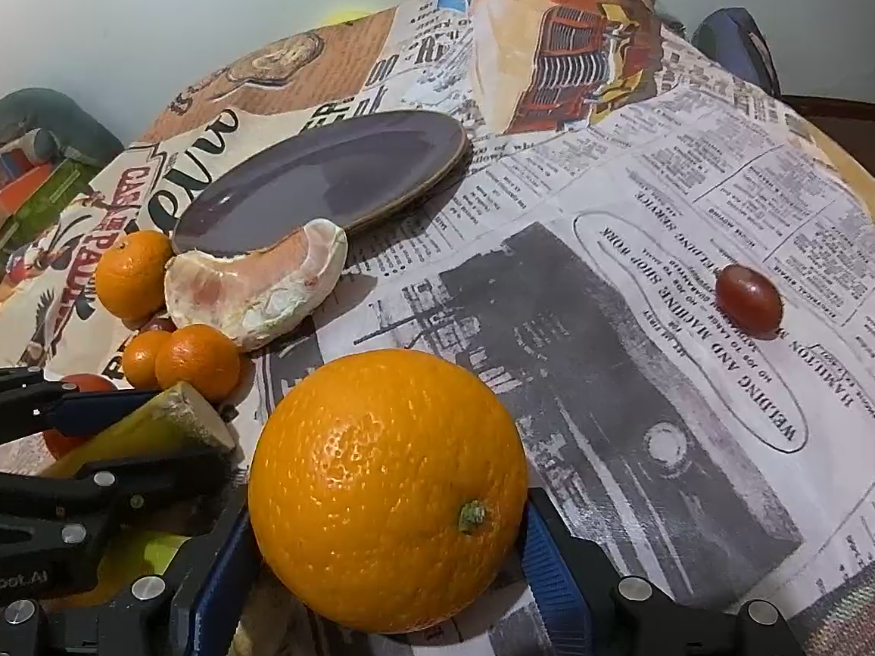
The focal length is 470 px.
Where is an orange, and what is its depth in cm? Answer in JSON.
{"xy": [390, 469], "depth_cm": 8.4}
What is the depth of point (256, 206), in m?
0.292
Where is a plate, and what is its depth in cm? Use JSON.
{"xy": [348, 172], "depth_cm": 28.2}
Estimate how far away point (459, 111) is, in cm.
28.7
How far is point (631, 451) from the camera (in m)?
0.122
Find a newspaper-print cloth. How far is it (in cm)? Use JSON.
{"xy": [714, 462], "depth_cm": 10.9}
